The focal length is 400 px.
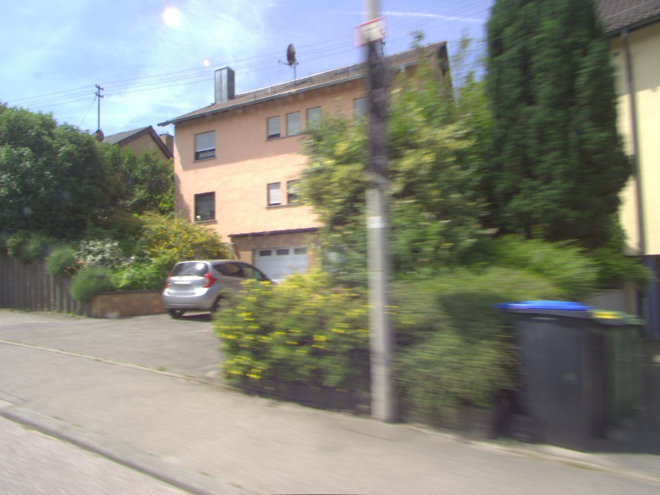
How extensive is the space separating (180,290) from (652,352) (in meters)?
11.0

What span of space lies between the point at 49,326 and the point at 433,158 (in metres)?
8.46

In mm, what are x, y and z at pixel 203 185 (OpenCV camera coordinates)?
(-5896, -2806, 18755)

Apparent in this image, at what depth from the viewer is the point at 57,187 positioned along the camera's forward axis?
39.7 ft

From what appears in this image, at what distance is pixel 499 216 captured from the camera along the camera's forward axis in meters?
6.64

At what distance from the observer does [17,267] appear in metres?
11.5

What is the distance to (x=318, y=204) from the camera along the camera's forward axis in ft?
20.8

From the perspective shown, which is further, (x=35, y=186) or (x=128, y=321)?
(x=35, y=186)

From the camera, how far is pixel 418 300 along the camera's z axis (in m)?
4.20

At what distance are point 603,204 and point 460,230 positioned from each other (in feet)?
9.34

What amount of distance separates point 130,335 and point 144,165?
540 inches

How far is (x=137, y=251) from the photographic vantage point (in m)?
12.6

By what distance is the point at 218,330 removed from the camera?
836 cm

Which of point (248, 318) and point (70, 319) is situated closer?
point (248, 318)

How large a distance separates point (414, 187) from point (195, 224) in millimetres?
12281

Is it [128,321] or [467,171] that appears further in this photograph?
[128,321]

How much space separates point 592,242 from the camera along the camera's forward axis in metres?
6.63

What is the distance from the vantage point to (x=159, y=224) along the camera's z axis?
46.2 feet

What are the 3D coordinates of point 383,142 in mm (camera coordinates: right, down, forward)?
(473, -899, 3660)

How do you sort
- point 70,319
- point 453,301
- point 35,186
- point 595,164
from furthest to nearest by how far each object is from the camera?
point 35,186, point 70,319, point 595,164, point 453,301

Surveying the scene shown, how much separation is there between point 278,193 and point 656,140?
12422 millimetres

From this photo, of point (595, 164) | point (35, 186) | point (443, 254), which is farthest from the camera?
point (35, 186)

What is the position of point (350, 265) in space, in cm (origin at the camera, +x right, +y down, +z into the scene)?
(28, 25, 562)
